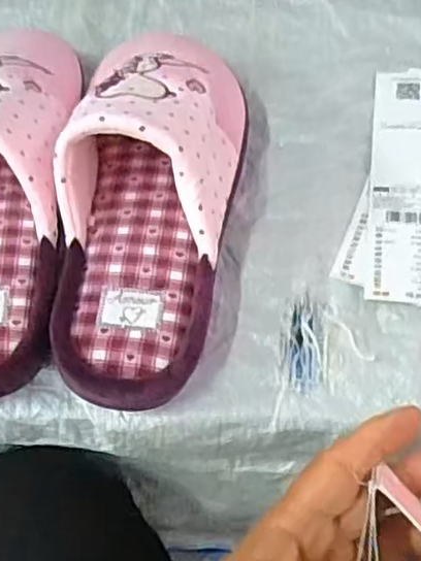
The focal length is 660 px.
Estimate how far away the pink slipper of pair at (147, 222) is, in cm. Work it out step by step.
Edge pixels: (173, 34), (97, 404)
Physical size ≈ 21.9 cm
Size in the image = √((173 − 97)² + (404 − 34)²) = 378 px
Distance from the camera = focal length × physical size / size in the image = 660 × 21.9 / 378 = 38.2 cm
